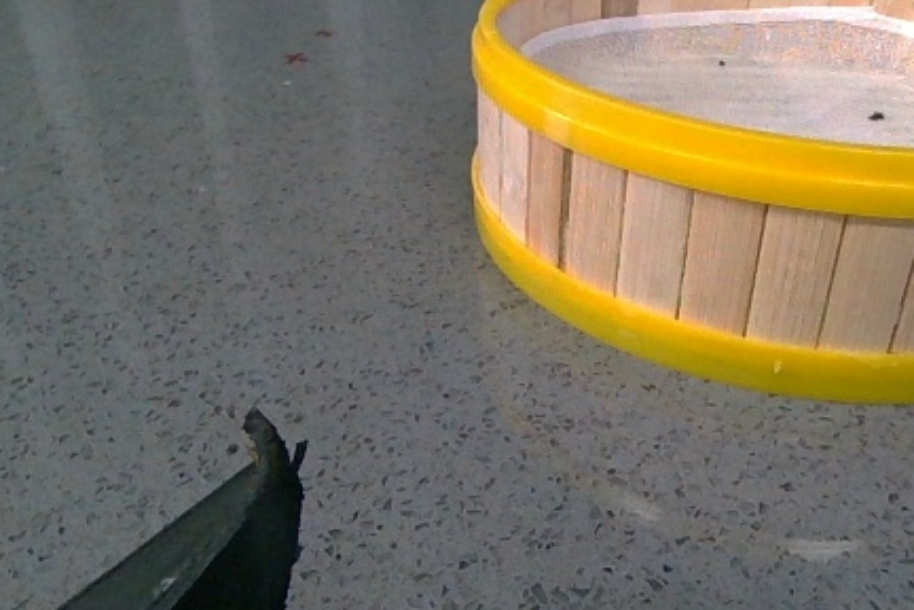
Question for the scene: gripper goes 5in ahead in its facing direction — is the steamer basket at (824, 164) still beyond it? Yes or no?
no

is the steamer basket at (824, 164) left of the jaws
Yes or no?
no

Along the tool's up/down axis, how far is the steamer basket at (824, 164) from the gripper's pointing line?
up 0.1in

